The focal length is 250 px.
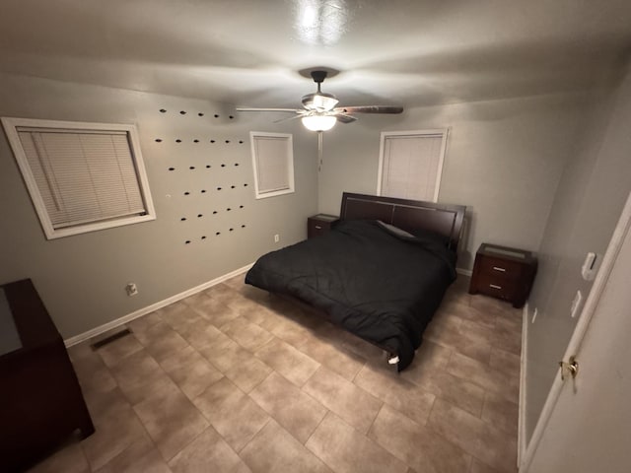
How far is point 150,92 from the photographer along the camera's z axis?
246 centimetres

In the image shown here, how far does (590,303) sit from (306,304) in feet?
6.49

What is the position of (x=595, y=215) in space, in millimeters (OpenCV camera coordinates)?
(1459, -111, 1293)

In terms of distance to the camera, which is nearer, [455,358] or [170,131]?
[455,358]

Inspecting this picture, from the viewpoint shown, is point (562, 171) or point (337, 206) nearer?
point (562, 171)

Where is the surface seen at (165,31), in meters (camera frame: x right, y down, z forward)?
(-0.77, -1.05, 1.26)

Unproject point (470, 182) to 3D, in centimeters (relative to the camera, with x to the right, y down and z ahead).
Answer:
(203, -70, 324)

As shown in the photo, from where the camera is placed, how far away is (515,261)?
2697mm

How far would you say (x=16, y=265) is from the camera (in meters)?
2.01

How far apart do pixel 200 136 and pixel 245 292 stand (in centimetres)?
198

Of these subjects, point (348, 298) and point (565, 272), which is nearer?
point (565, 272)

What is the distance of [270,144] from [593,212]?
3.52 metres

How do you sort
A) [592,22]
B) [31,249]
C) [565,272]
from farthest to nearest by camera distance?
1. [31,249]
2. [565,272]
3. [592,22]

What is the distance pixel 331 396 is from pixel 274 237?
8.83 feet

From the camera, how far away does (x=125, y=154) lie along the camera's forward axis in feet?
7.99

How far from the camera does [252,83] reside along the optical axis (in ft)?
7.29

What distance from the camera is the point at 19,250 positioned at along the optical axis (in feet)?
6.57

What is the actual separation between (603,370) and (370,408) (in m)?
1.41

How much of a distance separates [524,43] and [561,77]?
105 centimetres

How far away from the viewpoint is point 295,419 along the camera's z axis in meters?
1.70

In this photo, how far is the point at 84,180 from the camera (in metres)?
2.24

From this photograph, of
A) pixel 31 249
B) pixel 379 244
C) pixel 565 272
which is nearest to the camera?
pixel 565 272

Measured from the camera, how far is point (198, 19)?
3.81ft
